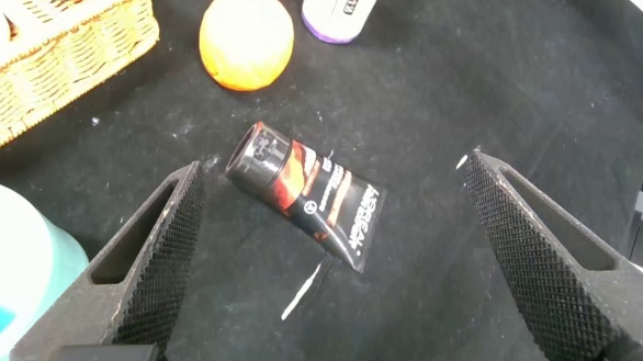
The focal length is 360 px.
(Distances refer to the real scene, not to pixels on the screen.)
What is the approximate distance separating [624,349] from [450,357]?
0.245 metres

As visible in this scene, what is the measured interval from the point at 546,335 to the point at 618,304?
2.0 cm

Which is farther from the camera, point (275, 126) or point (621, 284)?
point (275, 126)

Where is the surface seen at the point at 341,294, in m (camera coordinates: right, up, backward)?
(0.015, -0.086, -0.268)

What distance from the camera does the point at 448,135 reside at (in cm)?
36.1

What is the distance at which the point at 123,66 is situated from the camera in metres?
0.274

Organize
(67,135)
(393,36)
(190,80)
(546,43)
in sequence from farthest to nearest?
(546,43)
(393,36)
(190,80)
(67,135)

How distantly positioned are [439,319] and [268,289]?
14.2 cm

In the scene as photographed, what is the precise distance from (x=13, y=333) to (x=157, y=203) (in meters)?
0.096

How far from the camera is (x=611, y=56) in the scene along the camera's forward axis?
0.510 m

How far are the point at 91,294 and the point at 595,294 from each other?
0.328 ft

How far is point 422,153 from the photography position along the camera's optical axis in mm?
343

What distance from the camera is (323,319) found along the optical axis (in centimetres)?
25.7

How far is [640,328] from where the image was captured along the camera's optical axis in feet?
0.215

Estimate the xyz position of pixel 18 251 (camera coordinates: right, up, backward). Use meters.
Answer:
(-0.189, -0.045, -0.211)

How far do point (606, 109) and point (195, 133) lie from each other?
500 mm

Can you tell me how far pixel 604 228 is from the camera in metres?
0.386

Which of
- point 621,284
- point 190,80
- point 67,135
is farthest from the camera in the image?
point 190,80

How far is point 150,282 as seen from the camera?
77 millimetres

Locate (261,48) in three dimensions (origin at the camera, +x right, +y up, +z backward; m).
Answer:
(-0.044, 0.096, -0.256)

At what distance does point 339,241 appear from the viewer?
26.9 centimetres

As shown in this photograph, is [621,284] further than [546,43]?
No

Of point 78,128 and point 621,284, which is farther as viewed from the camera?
point 78,128
